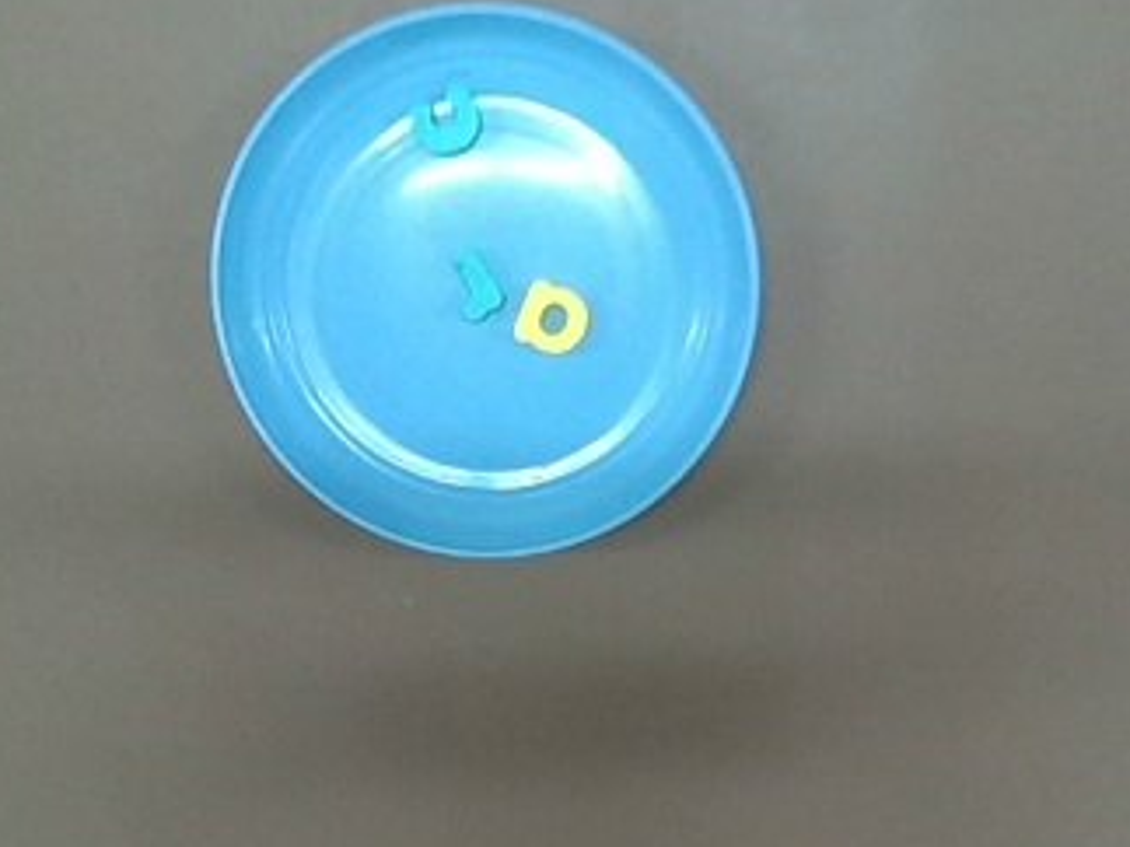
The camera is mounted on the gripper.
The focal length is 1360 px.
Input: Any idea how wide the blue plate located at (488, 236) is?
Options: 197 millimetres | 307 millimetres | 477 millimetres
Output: 197 millimetres
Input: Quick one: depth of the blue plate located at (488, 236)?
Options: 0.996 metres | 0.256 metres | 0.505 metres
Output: 0.505 metres
